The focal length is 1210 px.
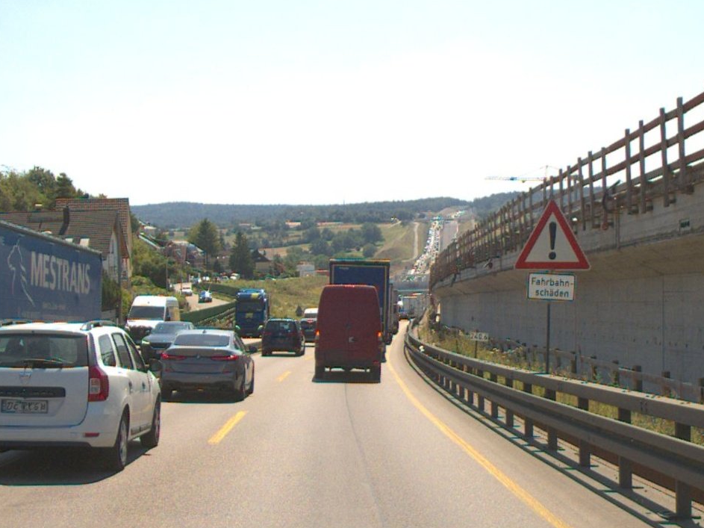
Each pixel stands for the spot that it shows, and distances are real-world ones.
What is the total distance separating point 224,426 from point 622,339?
14.8 m

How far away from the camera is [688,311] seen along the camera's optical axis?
25.2 meters

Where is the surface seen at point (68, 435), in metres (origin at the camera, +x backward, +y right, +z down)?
(-11.46, -2.72, 1.56)

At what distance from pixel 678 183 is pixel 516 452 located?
8.49 m

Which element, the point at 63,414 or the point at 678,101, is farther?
the point at 678,101

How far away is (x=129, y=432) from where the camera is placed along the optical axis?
1311 cm

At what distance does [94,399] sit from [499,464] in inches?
198

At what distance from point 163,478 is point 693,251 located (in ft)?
44.4

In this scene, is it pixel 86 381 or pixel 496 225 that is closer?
pixel 86 381

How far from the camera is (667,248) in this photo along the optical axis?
23610mm

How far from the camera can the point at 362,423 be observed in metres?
19.5

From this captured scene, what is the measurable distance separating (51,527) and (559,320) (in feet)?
105

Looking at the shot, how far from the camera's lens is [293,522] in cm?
958

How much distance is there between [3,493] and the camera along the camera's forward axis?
1102 centimetres

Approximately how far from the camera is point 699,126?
20.5m

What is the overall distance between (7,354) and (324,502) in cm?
341

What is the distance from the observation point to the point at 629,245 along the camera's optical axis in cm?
2595

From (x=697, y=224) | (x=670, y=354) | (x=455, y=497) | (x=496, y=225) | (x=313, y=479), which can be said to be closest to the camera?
(x=455, y=497)

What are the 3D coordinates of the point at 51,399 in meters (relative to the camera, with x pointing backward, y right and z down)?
(-11.49, -2.89, 1.24)

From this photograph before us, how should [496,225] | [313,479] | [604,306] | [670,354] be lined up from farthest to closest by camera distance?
[496,225]
[604,306]
[670,354]
[313,479]

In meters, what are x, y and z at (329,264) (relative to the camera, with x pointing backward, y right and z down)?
(-51.35, -0.96, 0.02)

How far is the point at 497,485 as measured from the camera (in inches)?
476

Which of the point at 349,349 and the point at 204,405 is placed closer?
the point at 204,405
